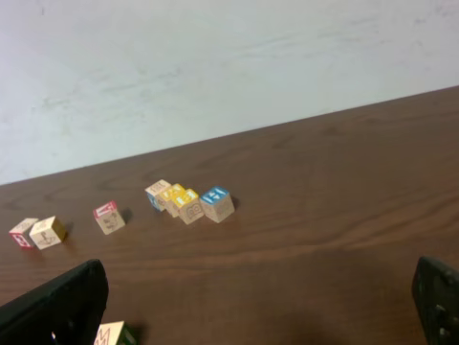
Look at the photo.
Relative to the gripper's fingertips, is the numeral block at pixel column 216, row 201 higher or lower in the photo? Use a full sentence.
In the photo, the numeral block at pixel column 216, row 201 appears higher than the gripper's fingertips.
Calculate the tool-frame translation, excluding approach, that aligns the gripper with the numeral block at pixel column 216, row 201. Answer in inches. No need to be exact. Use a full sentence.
In the gripper's own frame, pointing the fingers straight at the numeral block at pixel column 216, row 201 calls for a shift of 2 inches left and 5 inches down.
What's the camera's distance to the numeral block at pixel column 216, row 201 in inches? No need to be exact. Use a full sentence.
From the viewpoint of this photo, the numeral block at pixel column 216, row 201 is 15 inches away.
